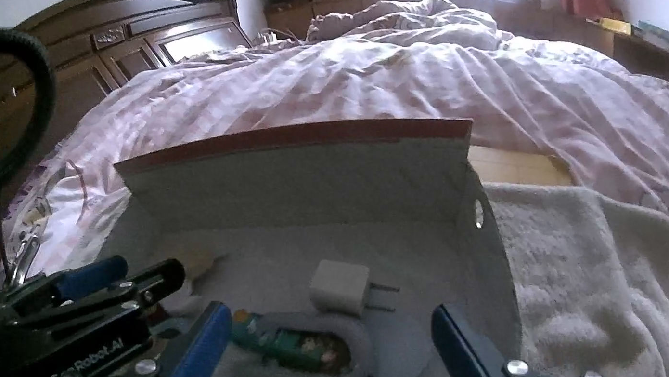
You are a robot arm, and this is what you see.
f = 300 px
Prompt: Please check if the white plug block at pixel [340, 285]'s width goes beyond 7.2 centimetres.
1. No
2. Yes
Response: 1.

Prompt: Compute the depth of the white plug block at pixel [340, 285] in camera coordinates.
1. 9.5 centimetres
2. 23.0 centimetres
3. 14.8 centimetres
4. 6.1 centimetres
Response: 3.

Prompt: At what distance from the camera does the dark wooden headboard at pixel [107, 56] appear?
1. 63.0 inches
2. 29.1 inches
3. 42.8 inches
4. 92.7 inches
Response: 2.

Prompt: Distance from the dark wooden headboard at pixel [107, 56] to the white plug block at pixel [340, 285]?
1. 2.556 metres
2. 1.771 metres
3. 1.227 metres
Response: 3.

